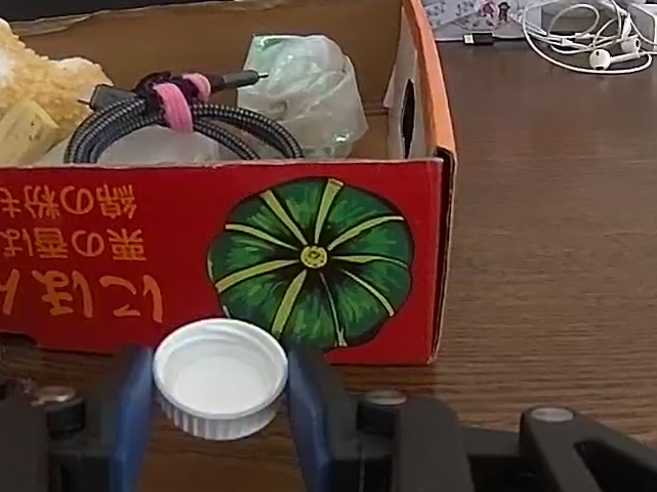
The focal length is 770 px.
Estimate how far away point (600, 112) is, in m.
0.411
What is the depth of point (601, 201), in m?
0.311
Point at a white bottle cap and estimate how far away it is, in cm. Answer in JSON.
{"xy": [220, 371], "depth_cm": 14.1}
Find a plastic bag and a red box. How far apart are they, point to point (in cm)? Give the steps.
Plastic bag: pixel (306, 88), depth ~ 34.1 cm
Red box: pixel (323, 250), depth ~ 21.4 cm
Difference in the image plane ~ 6.2 cm
Depth difference = 34.1 - 21.4 = 12.7 cm
Distance = sqrt(difference in the image plane**2 + depth difference**2) = sqrt(6.2**2 + 12.7**2) = 14.1 cm
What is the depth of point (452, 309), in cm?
25.5
